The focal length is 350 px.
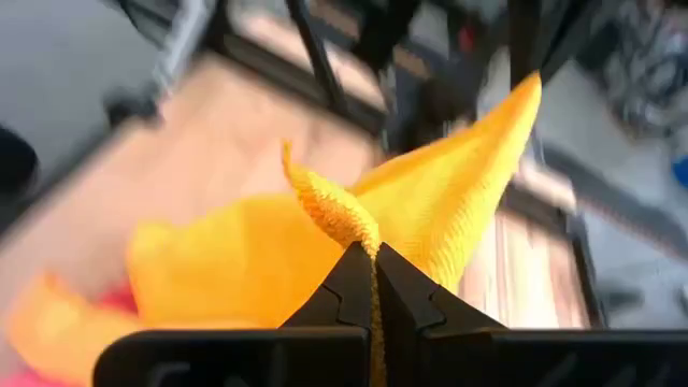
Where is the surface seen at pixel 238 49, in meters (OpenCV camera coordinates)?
(-0.166, -0.235, 0.559)

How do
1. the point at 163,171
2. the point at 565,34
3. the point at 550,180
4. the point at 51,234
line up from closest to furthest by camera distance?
the point at 565,34
the point at 51,234
the point at 163,171
the point at 550,180

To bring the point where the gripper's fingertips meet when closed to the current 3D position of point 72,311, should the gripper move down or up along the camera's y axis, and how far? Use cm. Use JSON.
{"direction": "down", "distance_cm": 7.7}

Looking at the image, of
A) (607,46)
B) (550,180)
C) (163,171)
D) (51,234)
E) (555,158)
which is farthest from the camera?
(607,46)

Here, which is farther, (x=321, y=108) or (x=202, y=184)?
(x=321, y=108)

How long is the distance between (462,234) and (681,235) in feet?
12.115

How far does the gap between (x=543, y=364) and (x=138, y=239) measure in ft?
1.239

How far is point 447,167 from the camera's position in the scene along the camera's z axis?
0.178m

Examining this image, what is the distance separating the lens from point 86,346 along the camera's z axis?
268mm

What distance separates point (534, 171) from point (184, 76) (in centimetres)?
67.8

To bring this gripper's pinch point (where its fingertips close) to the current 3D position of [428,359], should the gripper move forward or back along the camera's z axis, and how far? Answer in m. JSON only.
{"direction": "back", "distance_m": 0.052}

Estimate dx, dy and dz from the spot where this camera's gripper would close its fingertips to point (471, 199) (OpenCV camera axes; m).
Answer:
(0.049, -0.017, 0.049)

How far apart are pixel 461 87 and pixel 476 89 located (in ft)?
0.067

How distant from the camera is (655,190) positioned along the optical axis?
117.44 inches

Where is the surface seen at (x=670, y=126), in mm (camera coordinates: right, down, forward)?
(3445, -725, 3604)

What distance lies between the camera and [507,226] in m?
0.601

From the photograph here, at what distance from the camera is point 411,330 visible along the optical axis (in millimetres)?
65

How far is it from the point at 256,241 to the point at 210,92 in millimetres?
279

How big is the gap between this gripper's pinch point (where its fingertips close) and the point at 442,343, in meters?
0.057

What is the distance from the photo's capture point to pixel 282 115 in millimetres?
534

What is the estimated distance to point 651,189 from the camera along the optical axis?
2977mm

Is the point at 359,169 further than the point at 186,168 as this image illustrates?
Yes

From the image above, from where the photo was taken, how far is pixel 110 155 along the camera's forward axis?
0.391 m

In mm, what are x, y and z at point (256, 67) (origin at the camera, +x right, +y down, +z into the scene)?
(-135, -206, 555)

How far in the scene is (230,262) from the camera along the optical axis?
326mm

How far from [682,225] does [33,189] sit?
397.6 cm

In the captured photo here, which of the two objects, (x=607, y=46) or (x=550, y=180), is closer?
(x=550, y=180)
